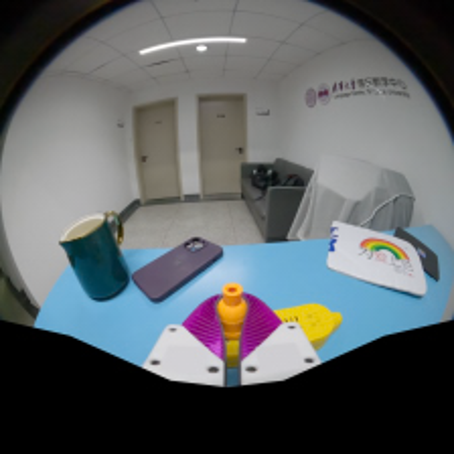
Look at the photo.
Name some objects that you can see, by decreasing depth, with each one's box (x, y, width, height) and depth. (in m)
beige door: [136, 101, 44, 100], 3.133 m
beige door: [199, 95, 46, 100], 2.986 m
black bag: [251, 164, 29, 37], 2.465 m
black bag: [282, 174, 22, 12], 2.042 m
gray sofa: [241, 158, 73, 85], 1.633 m
white cloth cover: [288, 156, 125, 85], 0.645 m
purple smartphone: [132, 237, 91, 65], 0.261 m
dark green mug: [59, 211, 71, 89], 0.194 m
yellow lemon-shaped grater: [274, 304, 69, 45], 0.159 m

